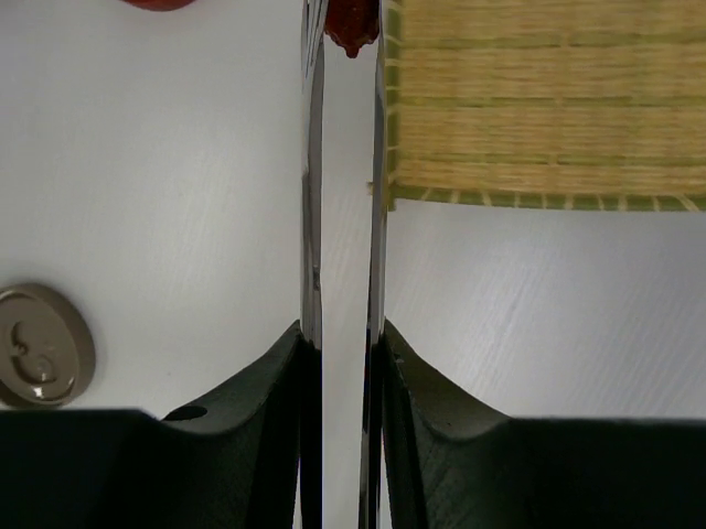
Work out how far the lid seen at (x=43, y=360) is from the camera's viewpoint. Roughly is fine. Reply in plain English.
Somewhere near 38 cm.

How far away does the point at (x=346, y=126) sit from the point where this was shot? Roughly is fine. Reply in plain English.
Its depth is about 29 cm.

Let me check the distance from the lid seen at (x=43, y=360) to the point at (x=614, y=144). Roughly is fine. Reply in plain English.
Looks like 48 cm.

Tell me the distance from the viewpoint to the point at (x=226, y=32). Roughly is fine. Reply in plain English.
Close to 29 cm.

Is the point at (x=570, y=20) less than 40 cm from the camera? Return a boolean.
true

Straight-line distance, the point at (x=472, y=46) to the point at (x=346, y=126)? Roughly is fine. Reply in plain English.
approx 9 cm

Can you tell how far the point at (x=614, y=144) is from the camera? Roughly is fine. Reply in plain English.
Approximately 26 cm.

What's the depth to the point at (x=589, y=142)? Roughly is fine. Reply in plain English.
26 cm or so.

